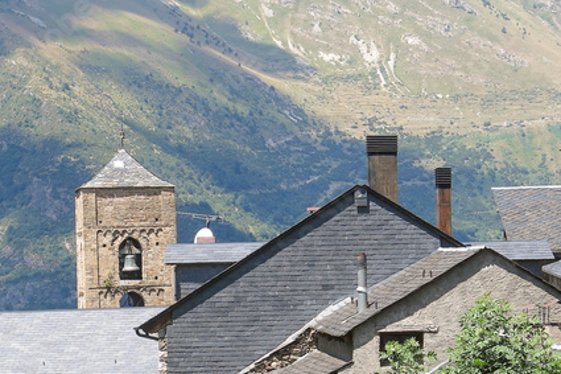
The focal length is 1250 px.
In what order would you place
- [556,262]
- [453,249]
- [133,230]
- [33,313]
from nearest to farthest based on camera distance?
[453,249] → [556,262] → [33,313] → [133,230]

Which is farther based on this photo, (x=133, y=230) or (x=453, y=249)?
(x=133, y=230)

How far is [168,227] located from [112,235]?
10.3 feet

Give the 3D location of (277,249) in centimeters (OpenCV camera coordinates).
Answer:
(-7, 145, 2921)

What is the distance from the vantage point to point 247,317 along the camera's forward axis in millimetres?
28747

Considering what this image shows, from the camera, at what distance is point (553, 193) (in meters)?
52.8

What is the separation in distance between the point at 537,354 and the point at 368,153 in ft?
74.0

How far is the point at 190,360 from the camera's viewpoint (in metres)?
28.6

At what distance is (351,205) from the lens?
98.0ft

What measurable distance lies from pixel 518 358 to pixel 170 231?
191 feet

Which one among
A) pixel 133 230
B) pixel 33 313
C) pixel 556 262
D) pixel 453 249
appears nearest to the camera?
pixel 453 249

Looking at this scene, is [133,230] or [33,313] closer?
[33,313]

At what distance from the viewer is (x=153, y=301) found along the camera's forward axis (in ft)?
223

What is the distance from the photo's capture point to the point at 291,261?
29162 millimetres

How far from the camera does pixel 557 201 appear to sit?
51.3 m

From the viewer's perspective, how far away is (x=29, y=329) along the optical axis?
140 feet

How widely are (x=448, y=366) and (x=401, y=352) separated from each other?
73 cm

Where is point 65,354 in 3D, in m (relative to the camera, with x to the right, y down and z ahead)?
(-7.16, 5.58, 40.98)

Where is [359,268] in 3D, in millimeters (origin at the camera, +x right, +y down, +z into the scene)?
(1631, 1702, 26070)

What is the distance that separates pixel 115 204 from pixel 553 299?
1783 inches

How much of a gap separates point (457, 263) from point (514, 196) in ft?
100

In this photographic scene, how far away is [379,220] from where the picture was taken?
96.9ft
